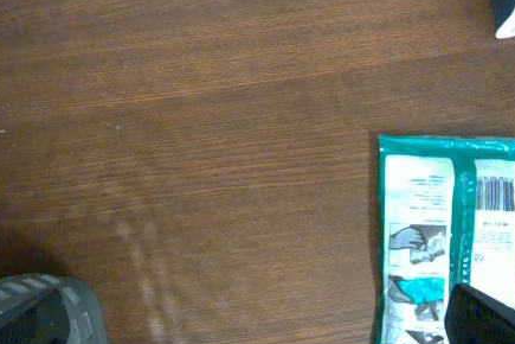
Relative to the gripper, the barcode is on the right.
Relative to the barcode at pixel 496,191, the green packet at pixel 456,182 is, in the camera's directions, 1.4 in to the left, 0.3 in up and 0.1 in forward.
